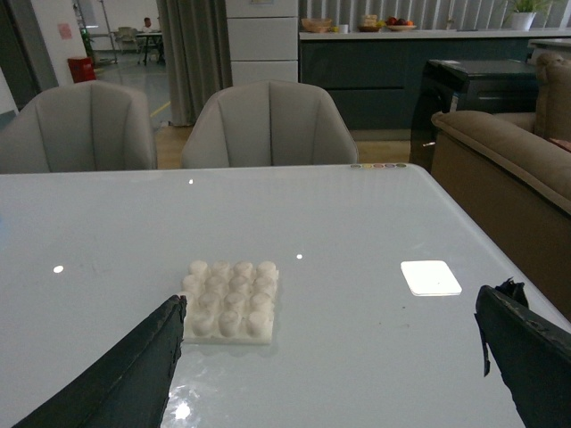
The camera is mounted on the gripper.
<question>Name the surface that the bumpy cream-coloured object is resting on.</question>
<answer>A glossy white tabletop</answer>
<question>If you measured straight from the sofa at (x=513, y=152) to the point at (x=48, y=261) with a ruler, what would you get (inches)? Answer in a sentence.</question>
<answer>The Euclidean distance from the sofa at (x=513, y=152) to the point at (x=48, y=261) measures 53in.</answer>
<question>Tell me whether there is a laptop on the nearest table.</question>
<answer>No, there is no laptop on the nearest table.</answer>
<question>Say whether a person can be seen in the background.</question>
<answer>Yes, a person is visible in the background at the upper left.</answer>
